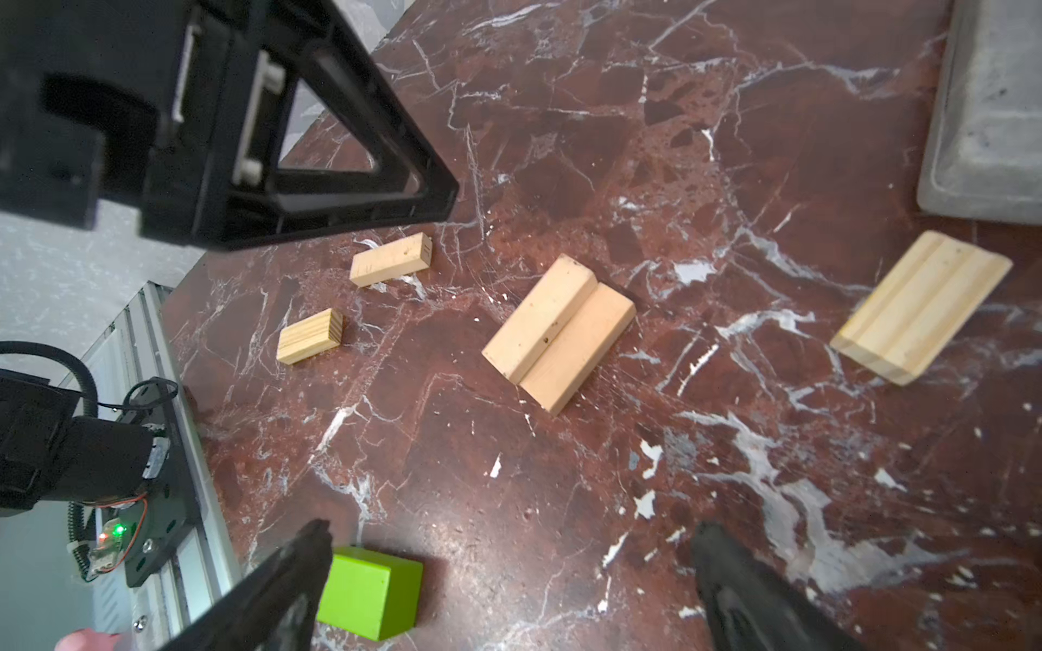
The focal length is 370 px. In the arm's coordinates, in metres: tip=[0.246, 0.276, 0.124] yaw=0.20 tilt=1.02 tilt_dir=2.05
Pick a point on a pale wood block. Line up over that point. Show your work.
Pale wood block: pixel (562, 367)
Going straight down, the gripper lands at: (593, 536)
Error right in the picture: about -0.004 m
Error up in the picture: about 0.079 m
Picture right, in the arm's axes = (cos(yaw), sin(yaw)) = (cos(0.20), sin(0.20)) = (0.980, 0.199)
Picture up, in the arm's axes = (-sin(yaw), cos(yaw)) = (-0.199, 0.980)
Move = error right * picture right + error up * picture up = -0.004 * (0.980, 0.199) + 0.079 * (-0.199, 0.980) = (-0.020, 0.077) m
Target = tip + move = (0.246, 0.276) + (-0.020, 0.077) = (0.226, 0.353) m
Distance to move = sqrt((-0.020)^2 + 0.077^2) = 0.080 m
Lined up to begin with (within 0.02 m)? 0.080 >= 0.02, so no
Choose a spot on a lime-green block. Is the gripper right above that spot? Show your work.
Lime-green block: pixel (370, 595)
Going straight down, the gripper lands at: (593, 536)
Error right in the picture: about -0.112 m
Error up in the picture: about -0.023 m
Picture right, in the arm's axes = (cos(yaw), sin(yaw)) = (cos(0.20), sin(0.20)) = (0.980, 0.199)
Picture up, in the arm's axes = (-sin(yaw), cos(yaw)) = (-0.199, 0.980)
Move = error right * picture right + error up * picture up = -0.112 * (0.980, 0.199) + (-0.023) * (-0.199, 0.980) = (-0.105, -0.045) m
Target = tip + move = (0.246, 0.276) + (-0.105, -0.045) = (0.141, 0.231) m
Distance to move = sqrt((-0.105)^2 + (-0.045)^2) = 0.114 m
Lined up (within 0.02 m)? 0.114 >= 0.02, so no
